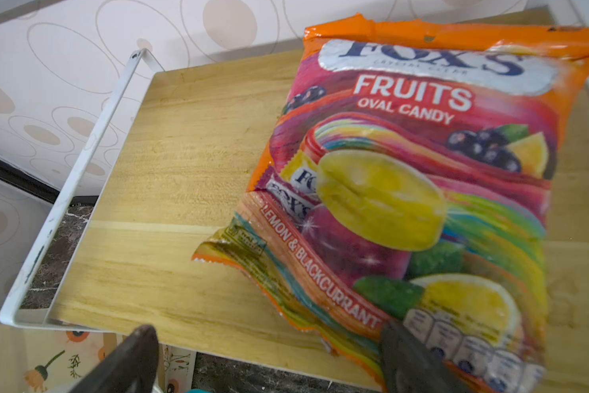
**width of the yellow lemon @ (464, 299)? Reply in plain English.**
1.7 cm

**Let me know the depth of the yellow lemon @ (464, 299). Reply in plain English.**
I'd say 8.7 cm.

